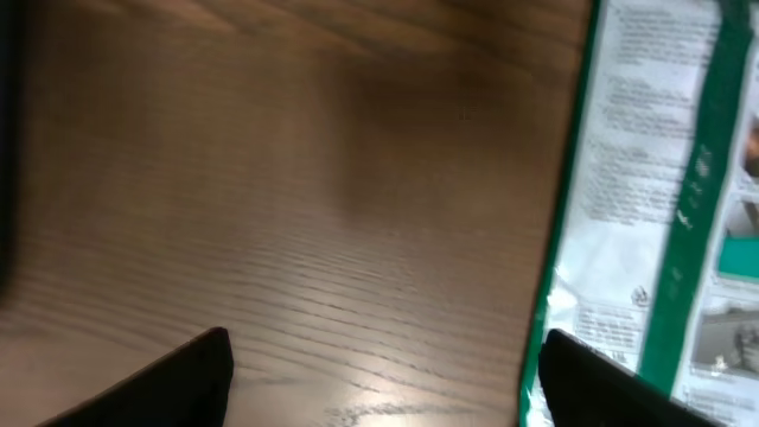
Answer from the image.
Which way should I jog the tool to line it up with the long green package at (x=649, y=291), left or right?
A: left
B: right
B
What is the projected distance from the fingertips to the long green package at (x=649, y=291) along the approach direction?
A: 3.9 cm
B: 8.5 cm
B
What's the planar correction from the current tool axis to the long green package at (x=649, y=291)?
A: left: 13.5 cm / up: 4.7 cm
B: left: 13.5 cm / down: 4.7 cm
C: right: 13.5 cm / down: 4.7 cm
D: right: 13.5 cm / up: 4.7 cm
C
